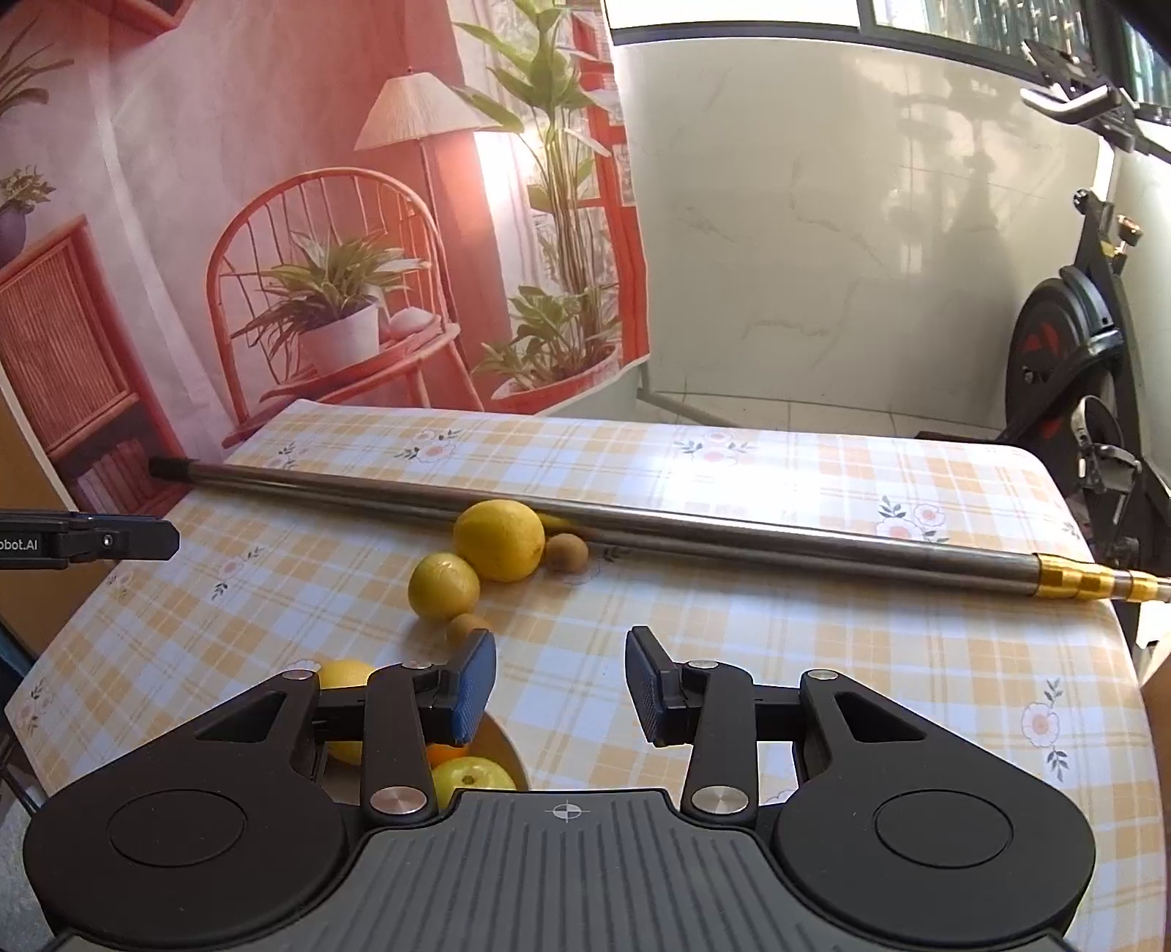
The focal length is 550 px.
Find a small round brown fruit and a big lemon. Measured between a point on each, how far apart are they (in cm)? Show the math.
Small round brown fruit: at (567, 553), depth ≈ 36.3 cm
Big lemon: at (498, 537), depth ≈ 34.7 cm
Offset across the image ≈ 4.6 cm
Depth offset = 36.3 − 34.7 = 1.6 cm
Straight-line distance = √(offset across the image² + depth offset²) = √(4.6² + 1.6²) = 4.9 cm
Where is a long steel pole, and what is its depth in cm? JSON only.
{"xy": [677, 533], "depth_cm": 35.4}
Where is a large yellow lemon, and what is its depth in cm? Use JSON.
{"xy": [348, 672], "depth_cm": 26.3}
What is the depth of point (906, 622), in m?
0.29
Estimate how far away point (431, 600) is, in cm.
32.9
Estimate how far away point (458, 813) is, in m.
0.06
